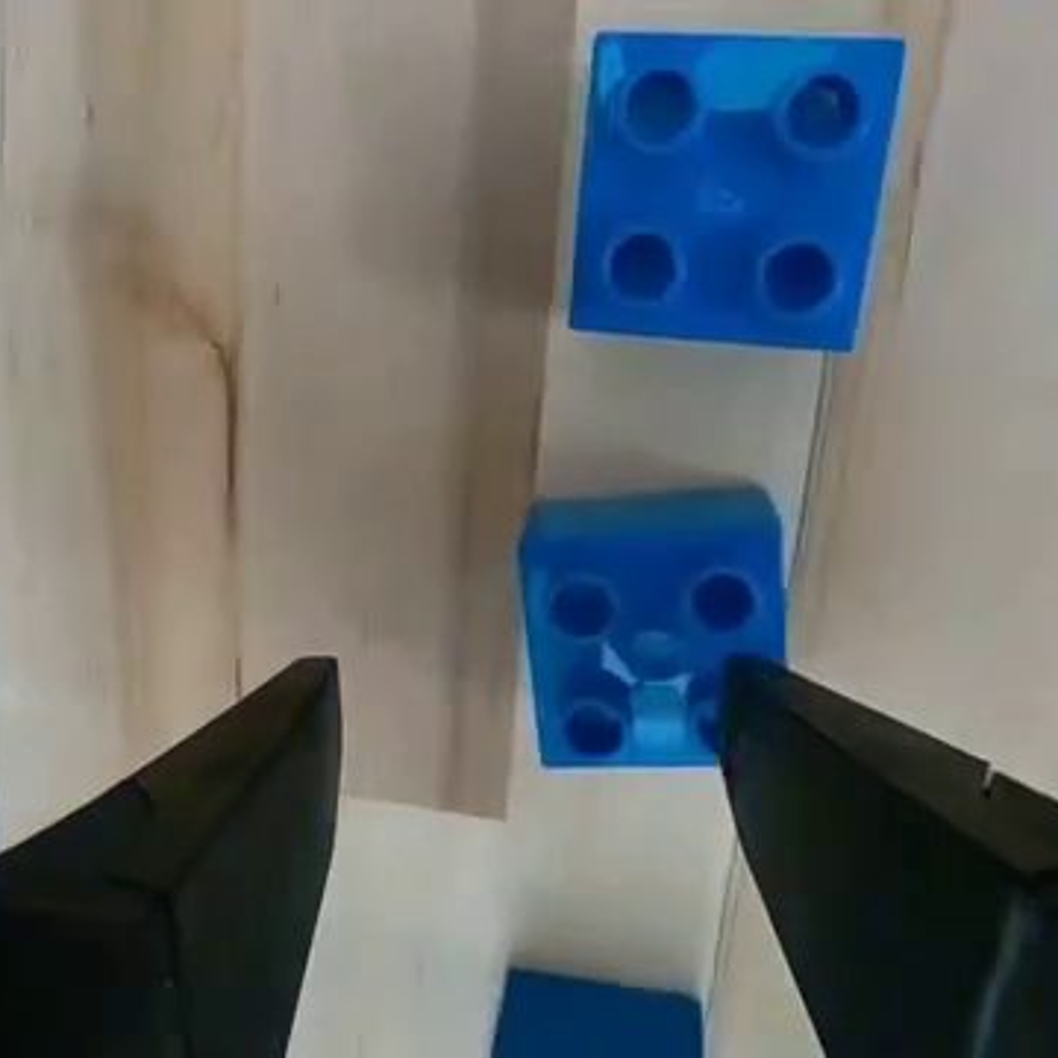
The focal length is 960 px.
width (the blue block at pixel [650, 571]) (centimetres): 3.0
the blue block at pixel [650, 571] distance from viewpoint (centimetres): 11.2
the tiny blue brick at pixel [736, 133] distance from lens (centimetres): 9.7
